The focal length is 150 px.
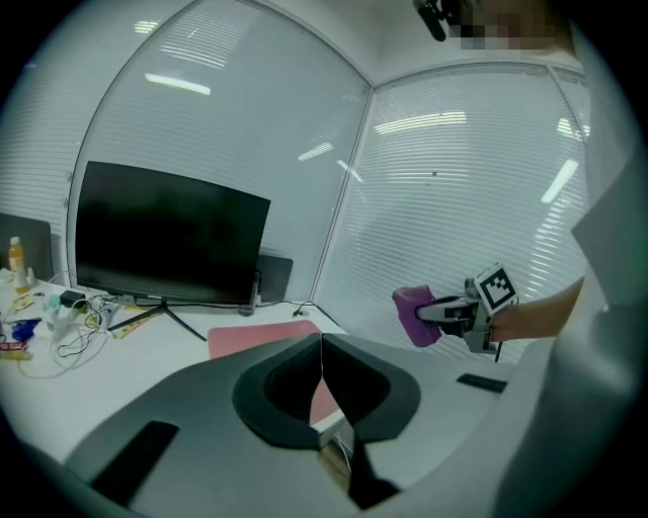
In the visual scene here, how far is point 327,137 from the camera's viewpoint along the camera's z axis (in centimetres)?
70.8

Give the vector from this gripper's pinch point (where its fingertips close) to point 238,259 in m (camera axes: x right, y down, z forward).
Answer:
(-0.267, -0.052, 0.337)

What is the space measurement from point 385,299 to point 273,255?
56.5 cm

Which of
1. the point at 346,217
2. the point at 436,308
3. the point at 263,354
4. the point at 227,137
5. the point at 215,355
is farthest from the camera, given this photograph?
the point at 346,217

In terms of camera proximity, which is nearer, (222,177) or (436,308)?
(436,308)

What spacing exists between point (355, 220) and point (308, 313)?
56.5cm

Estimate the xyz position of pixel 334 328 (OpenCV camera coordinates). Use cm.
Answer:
(6.5, 33.3, 69.6)

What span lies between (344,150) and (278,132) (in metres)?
0.42

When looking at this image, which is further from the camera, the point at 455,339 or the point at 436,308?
the point at 455,339

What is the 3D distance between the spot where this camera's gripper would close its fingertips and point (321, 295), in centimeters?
85.2

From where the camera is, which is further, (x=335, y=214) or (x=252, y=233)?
(x=335, y=214)

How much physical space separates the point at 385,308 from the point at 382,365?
645mm

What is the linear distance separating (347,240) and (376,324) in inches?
18.24

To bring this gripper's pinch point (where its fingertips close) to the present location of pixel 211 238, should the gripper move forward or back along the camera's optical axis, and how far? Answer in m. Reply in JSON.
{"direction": "forward", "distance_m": 0.276}

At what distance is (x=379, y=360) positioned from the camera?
64 mm

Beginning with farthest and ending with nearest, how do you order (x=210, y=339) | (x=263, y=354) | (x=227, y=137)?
(x=227, y=137) > (x=210, y=339) > (x=263, y=354)

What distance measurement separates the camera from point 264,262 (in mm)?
651

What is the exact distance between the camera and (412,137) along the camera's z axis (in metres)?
0.58

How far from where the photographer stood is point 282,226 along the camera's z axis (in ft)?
2.38

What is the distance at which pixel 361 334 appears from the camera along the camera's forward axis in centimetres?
69.1

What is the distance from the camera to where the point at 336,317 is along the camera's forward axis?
0.83m

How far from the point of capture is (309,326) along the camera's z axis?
65.9cm

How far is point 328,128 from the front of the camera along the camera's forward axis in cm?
69.4

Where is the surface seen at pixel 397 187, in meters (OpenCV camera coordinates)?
(0.362, -0.340, 0.643)

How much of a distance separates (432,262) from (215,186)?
0.77 metres

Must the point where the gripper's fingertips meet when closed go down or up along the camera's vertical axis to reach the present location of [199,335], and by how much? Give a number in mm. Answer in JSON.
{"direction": "down", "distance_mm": 190}

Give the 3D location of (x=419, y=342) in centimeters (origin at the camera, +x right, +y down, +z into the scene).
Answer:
(19.8, 16.8, 25.4)
